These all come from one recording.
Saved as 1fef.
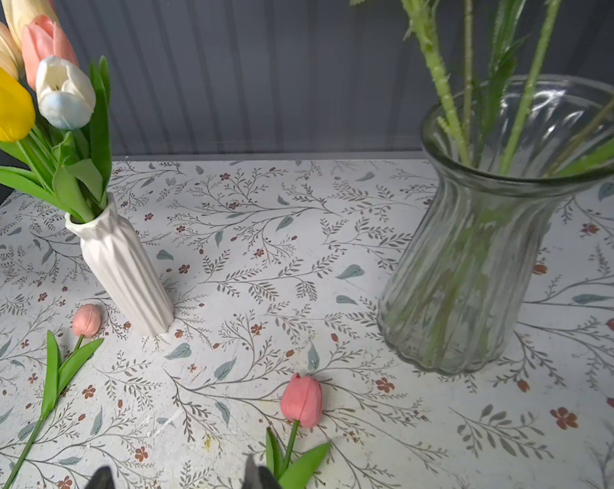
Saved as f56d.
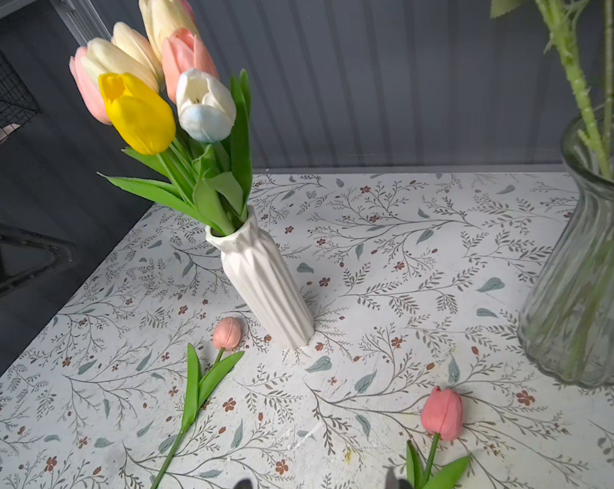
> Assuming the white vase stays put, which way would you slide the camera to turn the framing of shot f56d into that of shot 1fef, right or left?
Right
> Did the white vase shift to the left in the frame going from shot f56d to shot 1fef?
Yes
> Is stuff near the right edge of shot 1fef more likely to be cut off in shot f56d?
Yes
